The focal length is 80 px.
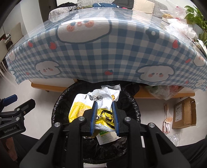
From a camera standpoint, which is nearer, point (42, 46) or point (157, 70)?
point (42, 46)

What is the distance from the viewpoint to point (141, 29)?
0.10 metres

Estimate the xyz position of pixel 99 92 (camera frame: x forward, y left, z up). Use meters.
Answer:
(0.138, 0.011, -0.014)

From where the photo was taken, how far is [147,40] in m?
0.12

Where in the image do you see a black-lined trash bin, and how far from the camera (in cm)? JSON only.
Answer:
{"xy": [58, 107], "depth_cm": 23.0}

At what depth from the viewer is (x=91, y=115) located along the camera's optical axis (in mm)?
81

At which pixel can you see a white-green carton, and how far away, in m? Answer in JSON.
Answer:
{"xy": [106, 137], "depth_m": 0.266}

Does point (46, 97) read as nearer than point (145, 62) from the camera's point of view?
No

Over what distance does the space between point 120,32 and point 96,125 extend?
0.15 m

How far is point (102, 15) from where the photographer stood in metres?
0.12

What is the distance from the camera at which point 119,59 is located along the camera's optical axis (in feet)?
0.55

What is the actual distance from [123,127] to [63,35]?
172 mm

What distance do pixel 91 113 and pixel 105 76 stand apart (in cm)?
15.2

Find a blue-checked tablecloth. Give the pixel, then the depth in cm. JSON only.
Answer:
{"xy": [103, 52], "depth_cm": 15.1}

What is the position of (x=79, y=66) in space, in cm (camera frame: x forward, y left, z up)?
(19.1, 6.7, 4.3)

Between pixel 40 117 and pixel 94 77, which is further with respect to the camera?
pixel 40 117

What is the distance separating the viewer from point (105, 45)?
0.455 feet

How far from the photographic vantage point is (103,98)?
13.0 centimetres

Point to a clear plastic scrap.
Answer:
[176,138]

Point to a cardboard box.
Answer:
[183,114]

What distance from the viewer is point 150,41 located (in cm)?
11.5

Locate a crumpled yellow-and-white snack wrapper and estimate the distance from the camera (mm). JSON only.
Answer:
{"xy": [82, 103], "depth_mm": 126}

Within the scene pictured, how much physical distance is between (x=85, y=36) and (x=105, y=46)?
43mm
